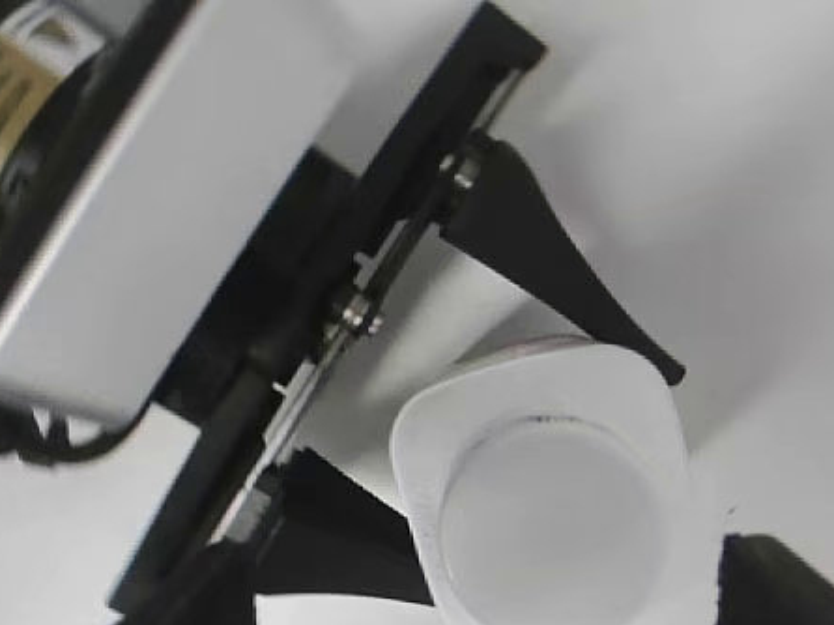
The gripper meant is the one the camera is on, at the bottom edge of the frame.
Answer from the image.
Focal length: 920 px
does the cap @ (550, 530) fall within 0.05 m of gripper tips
yes
